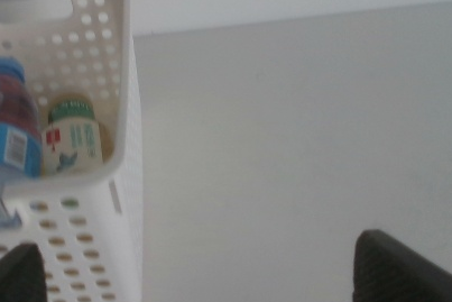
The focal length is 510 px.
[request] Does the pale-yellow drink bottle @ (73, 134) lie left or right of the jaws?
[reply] Going by the photo, left.
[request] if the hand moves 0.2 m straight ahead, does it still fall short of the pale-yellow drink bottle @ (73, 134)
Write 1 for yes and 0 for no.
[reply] 1
